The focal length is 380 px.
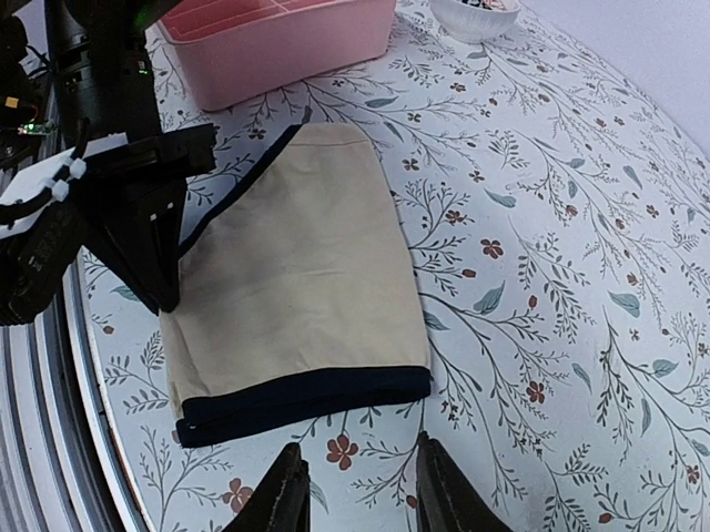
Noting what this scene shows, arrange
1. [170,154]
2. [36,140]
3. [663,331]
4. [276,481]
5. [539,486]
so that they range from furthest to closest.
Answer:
[36,140], [663,331], [539,486], [170,154], [276,481]

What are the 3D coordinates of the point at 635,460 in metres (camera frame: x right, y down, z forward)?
(0.187, 0.133, 0.182)

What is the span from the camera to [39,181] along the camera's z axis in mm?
100

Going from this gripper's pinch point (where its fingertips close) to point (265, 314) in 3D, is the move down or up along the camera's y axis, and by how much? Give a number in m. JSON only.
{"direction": "up", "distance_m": 0.022}

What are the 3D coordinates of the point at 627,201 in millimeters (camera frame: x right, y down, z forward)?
(257, -59, 293)

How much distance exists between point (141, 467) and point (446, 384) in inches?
7.40

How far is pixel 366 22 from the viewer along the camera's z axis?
12.54 inches

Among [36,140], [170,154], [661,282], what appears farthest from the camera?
[36,140]

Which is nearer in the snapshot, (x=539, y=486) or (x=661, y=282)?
(x=539, y=486)

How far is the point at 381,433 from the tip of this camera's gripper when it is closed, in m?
0.110

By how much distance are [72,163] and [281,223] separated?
6.15 inches

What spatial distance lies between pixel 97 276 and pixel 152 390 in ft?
0.330

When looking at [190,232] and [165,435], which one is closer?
[165,435]

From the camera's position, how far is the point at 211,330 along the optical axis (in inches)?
8.50

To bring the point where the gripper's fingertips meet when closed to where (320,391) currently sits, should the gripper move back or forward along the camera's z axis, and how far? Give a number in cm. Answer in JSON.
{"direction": "forward", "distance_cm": 10.6}

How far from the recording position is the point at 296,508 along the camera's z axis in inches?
3.09

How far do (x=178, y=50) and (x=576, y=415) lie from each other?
1.293 ft

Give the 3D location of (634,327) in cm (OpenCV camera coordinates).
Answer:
(20.9, 4.8, 23.0)

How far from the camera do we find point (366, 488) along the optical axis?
0.179 m

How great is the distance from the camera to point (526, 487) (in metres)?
0.179

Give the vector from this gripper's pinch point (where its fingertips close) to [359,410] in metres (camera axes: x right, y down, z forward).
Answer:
(0.000, 0.030, 0.107)

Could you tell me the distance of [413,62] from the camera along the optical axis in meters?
0.375

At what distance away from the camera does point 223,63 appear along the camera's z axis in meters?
0.276

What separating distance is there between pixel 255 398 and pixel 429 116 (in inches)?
10.87

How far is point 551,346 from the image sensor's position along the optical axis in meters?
0.223

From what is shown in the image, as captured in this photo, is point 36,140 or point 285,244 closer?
point 285,244

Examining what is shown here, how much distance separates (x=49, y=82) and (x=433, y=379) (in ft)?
1.877
